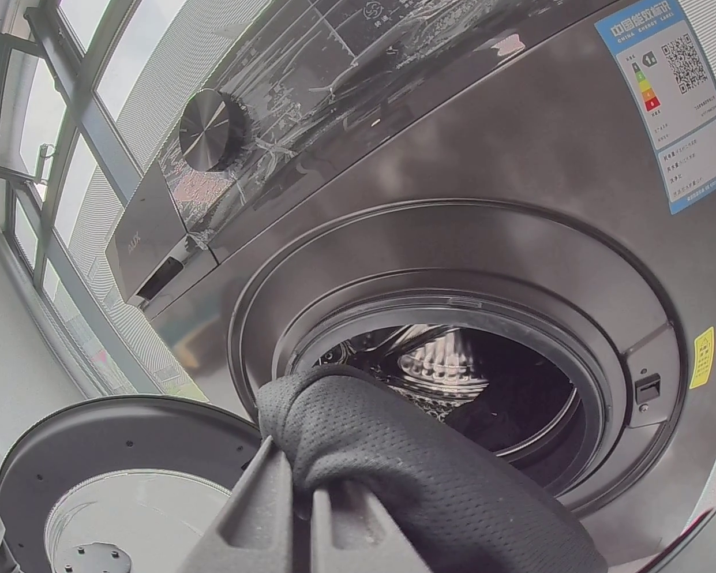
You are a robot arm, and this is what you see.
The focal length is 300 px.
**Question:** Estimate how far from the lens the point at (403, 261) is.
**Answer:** 20.6 centimetres

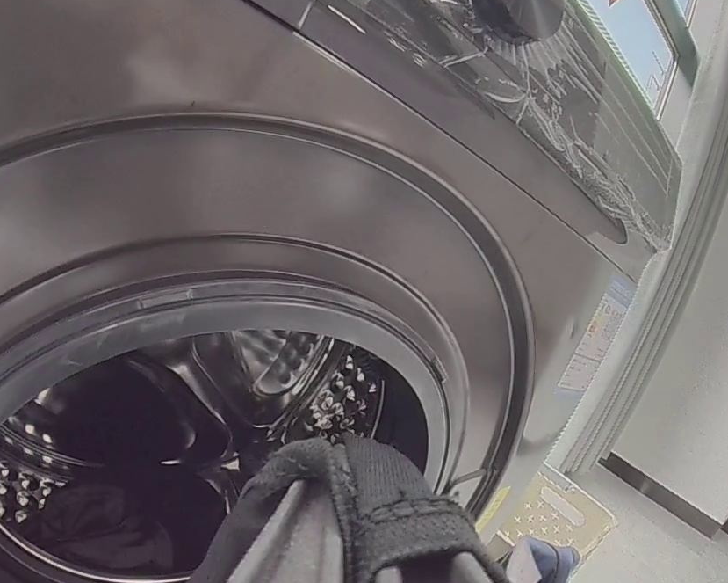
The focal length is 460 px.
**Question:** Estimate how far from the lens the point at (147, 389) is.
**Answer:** 49.9 centimetres

